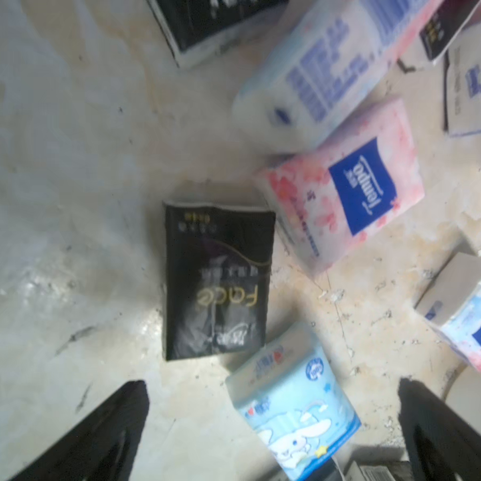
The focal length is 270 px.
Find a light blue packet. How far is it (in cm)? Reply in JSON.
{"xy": [293, 411], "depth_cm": 13.6}
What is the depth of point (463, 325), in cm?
17.5
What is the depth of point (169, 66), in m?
0.111
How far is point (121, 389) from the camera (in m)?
0.087
